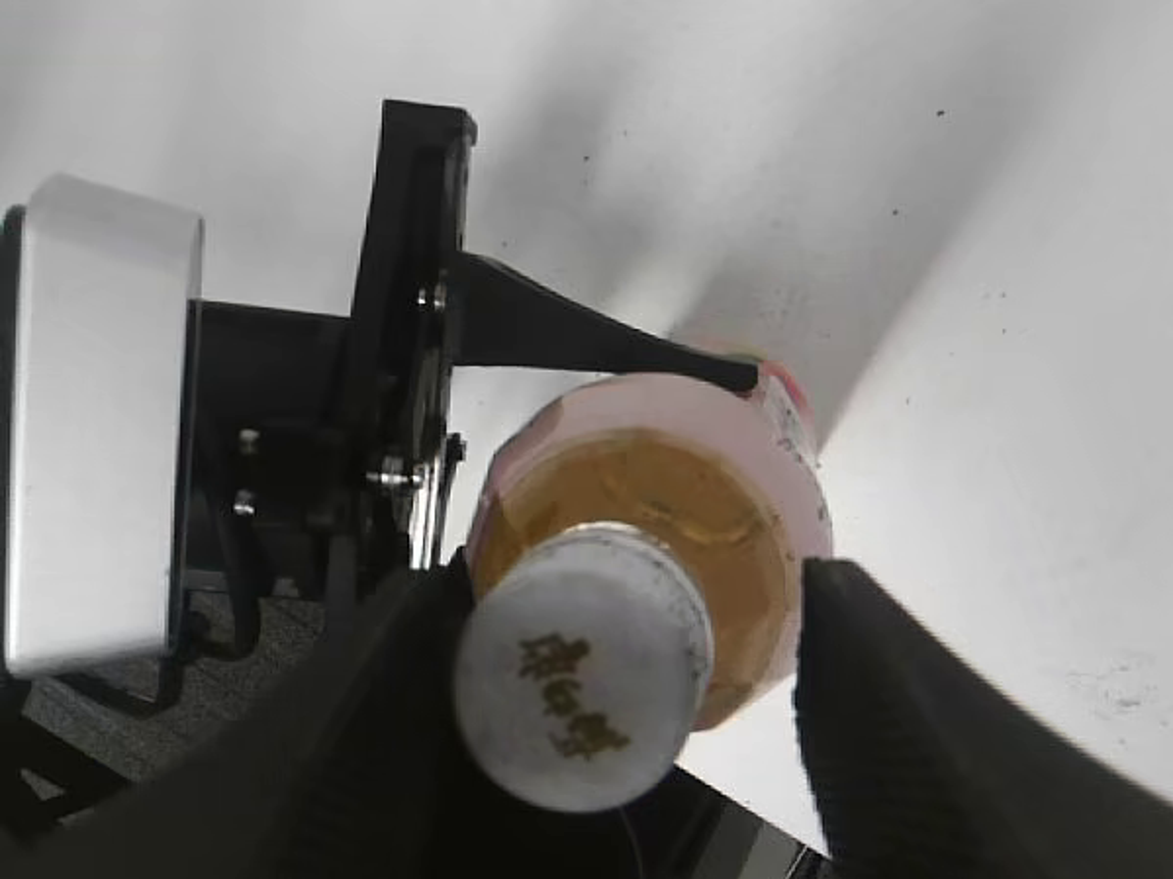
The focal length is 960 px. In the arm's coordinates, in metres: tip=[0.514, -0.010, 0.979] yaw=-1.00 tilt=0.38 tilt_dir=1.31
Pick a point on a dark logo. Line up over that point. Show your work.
Dark logo: at (586, 735)
Where the gripper would land: (622, 635)
Error right in the image ≈ 0.000 m
Error up in the image ≈ -0.006 m
Image right, in the arm's axes = (cos(yaw), sin(yaw)) = (cos(-1.00), sin(-1.00)) = (0.540, -0.841)
Image up, in the arm's axes = (-sin(yaw), cos(yaw)) = (0.841, 0.540)
Move = error right * image right + error up * image up = 0.000 * (0.540, -0.841) + (-0.006) * (0.841, 0.540) = (-0.005, -0.003) m
Goal = tip + move = (0.514, -0.010) + (-0.005, -0.003) = (0.509, -0.013) m
Length of the move = sqrt((-0.005)^2 + (-0.003)^2) = 0.006 m
Lined up before moving (within 0.02 m)? 0.006 < 0.02, so yes
